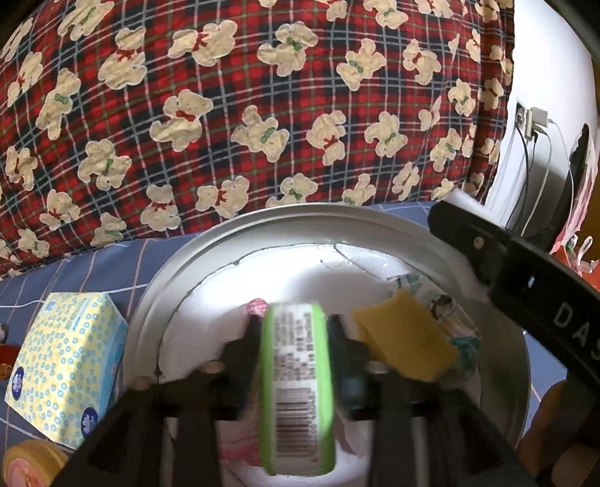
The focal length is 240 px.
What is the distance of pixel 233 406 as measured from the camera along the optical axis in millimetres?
61

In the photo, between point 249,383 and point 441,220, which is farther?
point 441,220

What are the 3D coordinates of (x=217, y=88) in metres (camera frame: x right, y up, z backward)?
(-0.090, 0.175, -0.217)

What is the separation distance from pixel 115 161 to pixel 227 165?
0.14 m

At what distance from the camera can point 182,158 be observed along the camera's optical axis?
9.94 inches

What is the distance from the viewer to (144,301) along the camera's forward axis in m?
0.12

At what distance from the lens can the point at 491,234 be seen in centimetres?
7.3

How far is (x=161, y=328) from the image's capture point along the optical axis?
145 mm

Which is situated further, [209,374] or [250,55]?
[250,55]

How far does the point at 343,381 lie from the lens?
0.07 meters

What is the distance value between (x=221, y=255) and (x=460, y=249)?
0.19 meters

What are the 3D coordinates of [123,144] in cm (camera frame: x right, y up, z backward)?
(-20.1, 11.9, -20.7)

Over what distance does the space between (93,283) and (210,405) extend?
28.2 cm

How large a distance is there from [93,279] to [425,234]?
386 mm

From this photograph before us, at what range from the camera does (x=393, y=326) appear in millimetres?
127

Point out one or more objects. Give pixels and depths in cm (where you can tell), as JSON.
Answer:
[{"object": "tissue box", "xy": [64, 370]}, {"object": "teddy-bear blanket", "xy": [261, 110], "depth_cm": 25.6}, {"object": "round metal basin", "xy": [501, 359]}, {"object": "sponge", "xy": [403, 338], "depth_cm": 11.9}, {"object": "round tin", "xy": [32, 469]}, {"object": "tissue pack", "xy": [297, 386], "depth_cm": 7.1}]

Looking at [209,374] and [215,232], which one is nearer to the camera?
[209,374]

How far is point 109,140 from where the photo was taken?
0.19 metres
